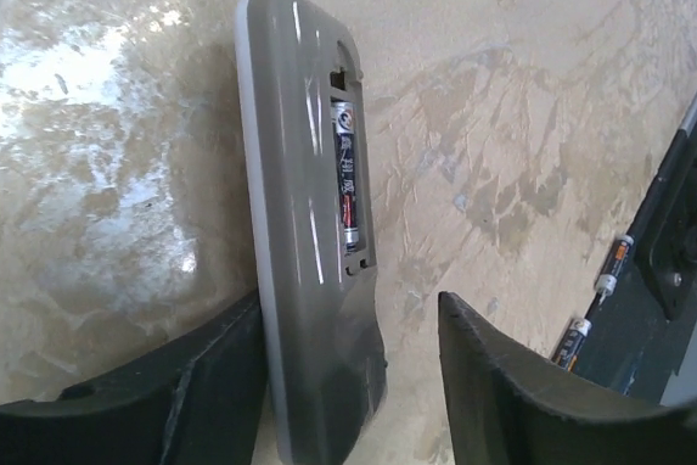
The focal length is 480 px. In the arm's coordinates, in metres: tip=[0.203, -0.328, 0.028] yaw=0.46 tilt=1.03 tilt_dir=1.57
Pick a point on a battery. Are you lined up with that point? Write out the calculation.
Battery: at (342, 111)
Spot straight below the gripper: (355, 303)
Gap right in the image ~ -0.013 m
Gap up in the image ~ 0.055 m
Image right, in the arm's axes = (cos(yaw), sin(yaw)) = (cos(0.46), sin(0.46)) = (0.896, 0.444)
Image up, in the arm's axes = (-sin(yaw), cos(yaw)) = (-0.444, 0.896)
Move = gap right * image right + gap up * image up = -0.013 * (0.896, 0.444) + 0.055 * (-0.444, 0.896) = (-0.036, 0.044) m
New position = tip + move = (0.203, -0.328) + (-0.036, 0.044) = (0.167, -0.284) m
Distance to move = sqrt((-0.036)**2 + 0.044**2) = 0.057 m
Lined up (within 0.02 m)? 0.057 >= 0.02, so no
